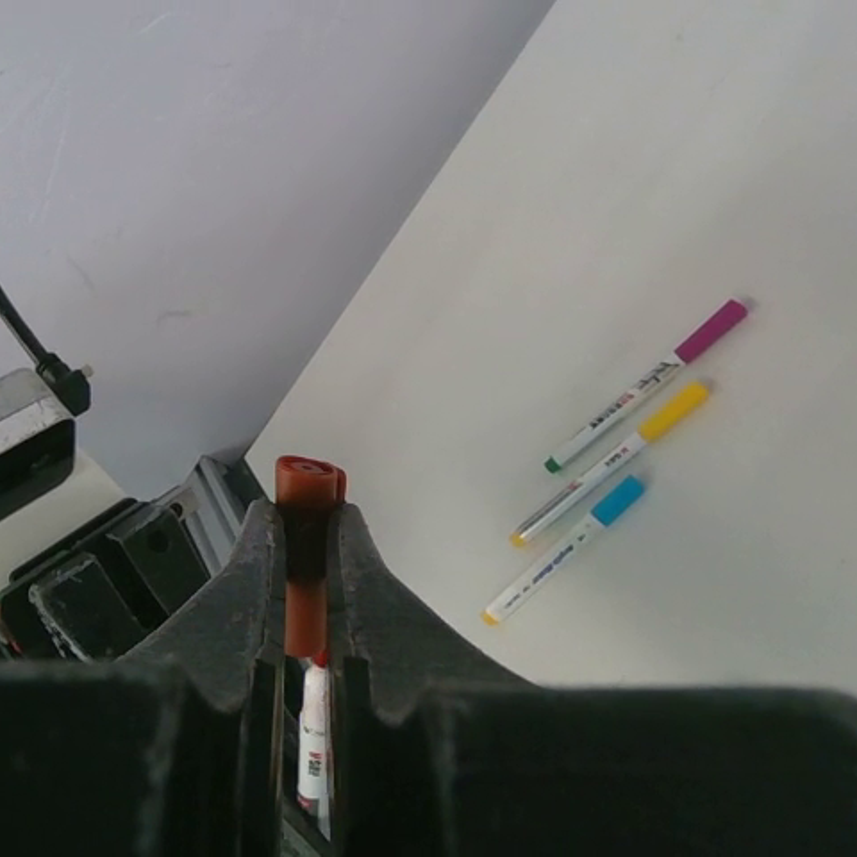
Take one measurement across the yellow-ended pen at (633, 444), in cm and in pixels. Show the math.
True size ≈ 14.1 cm
Edges: (514, 544), (704, 386)
Size in the image = √((704 - 514)² + (544 - 386)²) = 247 px
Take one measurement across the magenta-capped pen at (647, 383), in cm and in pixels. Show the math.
True size ≈ 14.2 cm
Edges: (547, 469), (742, 304)
Size in the image = √((742 - 547)² + (469 - 304)²) = 255 px
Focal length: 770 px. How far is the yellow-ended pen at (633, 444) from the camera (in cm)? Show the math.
Distance = focal length · true size / size in the image = 770 · 14.1 / 247 = 44.0 cm
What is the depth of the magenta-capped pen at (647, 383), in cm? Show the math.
Distance = focal length · true size / size in the image = 770 · 14.2 / 255 = 42.9 cm
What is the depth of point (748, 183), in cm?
45.4
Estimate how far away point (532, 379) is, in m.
0.525
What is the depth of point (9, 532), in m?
0.249
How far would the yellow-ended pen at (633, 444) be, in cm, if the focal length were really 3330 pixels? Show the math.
Distance = focal length · true size / size in the image = 3330 · 14.1 / 247 = 190.1 cm
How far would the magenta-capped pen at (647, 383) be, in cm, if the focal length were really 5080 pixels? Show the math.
Distance = focal length · true size / size in the image = 5080 · 14.2 / 255 = 282.9 cm
